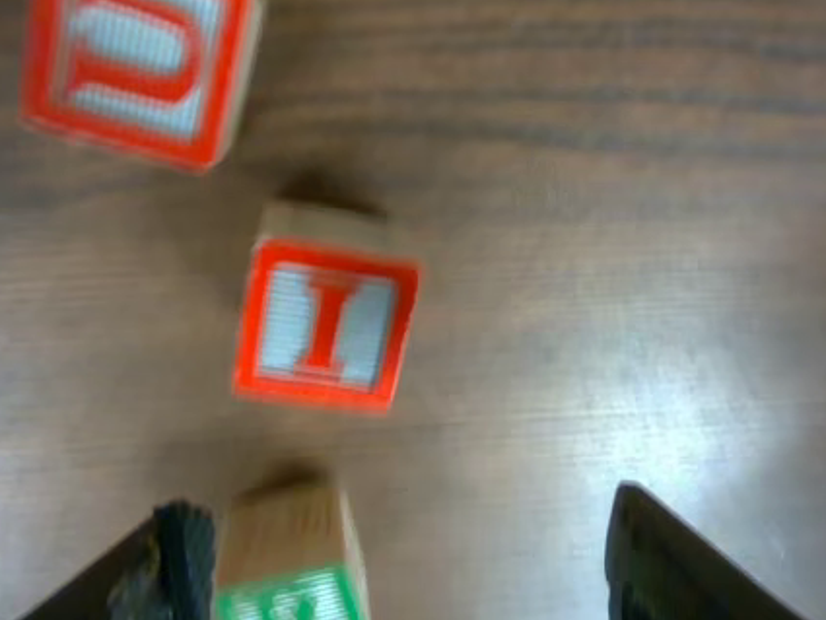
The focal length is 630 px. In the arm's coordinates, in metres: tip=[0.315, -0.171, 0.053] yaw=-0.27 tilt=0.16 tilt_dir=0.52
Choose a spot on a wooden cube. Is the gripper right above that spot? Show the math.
Wooden cube: at (290, 578)
Where the gripper would land: (364, 422)
Gap right in the image ≈ -0.015 m
Gap up in the image ≈ -0.030 m
Image right, in the arm's axes = (cos(yaw), sin(yaw)) = (cos(-0.27), sin(-0.27)) = (0.964, -0.267)
Image up, in the arm's axes = (-sin(yaw), cos(yaw)) = (0.267, 0.964)
Move = gap right * image right + gap up * image up = -0.015 * (0.964, -0.267) + (-0.030) * (0.267, 0.964) = (-0.022, -0.025) m
New position = tip + move = (0.315, -0.171) + (-0.022, -0.025) = (0.293, -0.196) m
Distance to move = sqrt((-0.022)^2 + (-0.025)^2) = 0.033 m
Lined up (within 0.02 m)? 0.033 >= 0.02, so no
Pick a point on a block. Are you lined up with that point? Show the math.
Block: at (333, 273)
Where the gripper would land: (364, 422)
Gap right in the image ≈ -0.006 m
Gap up in the image ≈ 0.032 m
Image right, in the arm's axes = (cos(yaw), sin(yaw)) = (cos(-0.27), sin(-0.27)) = (0.964, -0.267)
Image up, in the arm's axes = (-sin(yaw), cos(yaw)) = (0.267, 0.964)
Move = gap right * image right + gap up * image up = -0.006 * (0.964, -0.267) + 0.032 * (0.267, 0.964) = (0.003, 0.032) m
New position = tip + move = (0.315, -0.171) + (0.003, 0.032) = (0.318, -0.139) m
Distance to move = sqrt(0.003^2 + 0.032^2) = 0.032 m
Lined up (within 0.02 m)? 0.032 >= 0.02, so no
